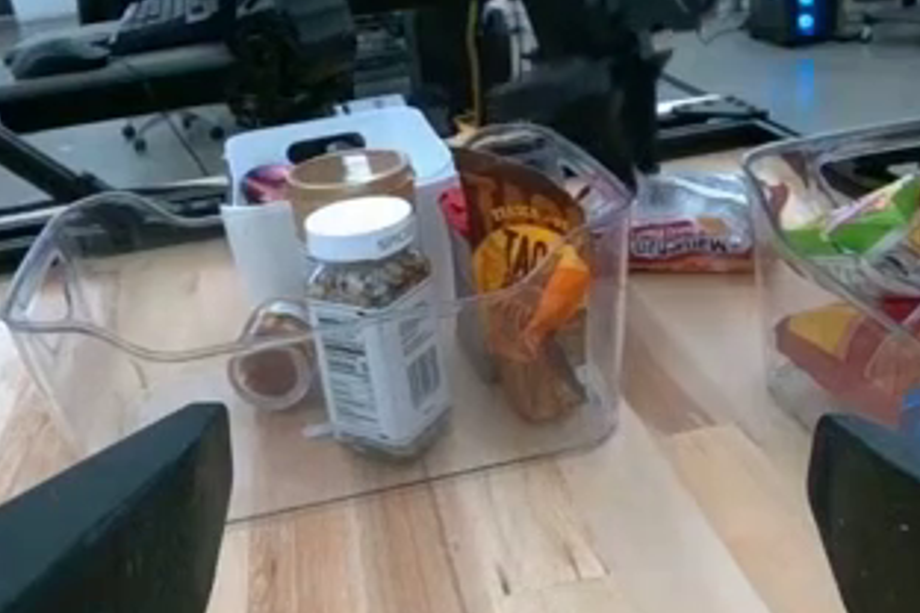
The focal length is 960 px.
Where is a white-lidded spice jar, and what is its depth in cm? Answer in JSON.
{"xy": [367, 278], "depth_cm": 38.8}
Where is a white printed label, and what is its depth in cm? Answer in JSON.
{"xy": [381, 361], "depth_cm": 38.9}
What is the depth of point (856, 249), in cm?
37.5
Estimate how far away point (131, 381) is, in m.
0.366
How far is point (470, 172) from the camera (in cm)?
43.5
